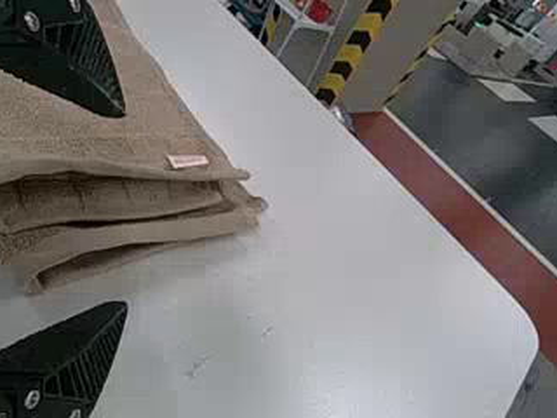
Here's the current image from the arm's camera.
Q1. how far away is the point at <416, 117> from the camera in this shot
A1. It's roughly 3.32 m from the lens.

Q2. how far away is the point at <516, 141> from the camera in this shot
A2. It's roughly 4.27 m from the lens.

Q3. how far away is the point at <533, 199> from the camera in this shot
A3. It's roughly 3.18 m from the lens.

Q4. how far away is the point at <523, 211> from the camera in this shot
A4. It's roughly 2.88 m from the lens.

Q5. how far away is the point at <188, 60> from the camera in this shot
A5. It's roughly 0.42 m from the lens.

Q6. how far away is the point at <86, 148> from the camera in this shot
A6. It's roughly 0.26 m from the lens.

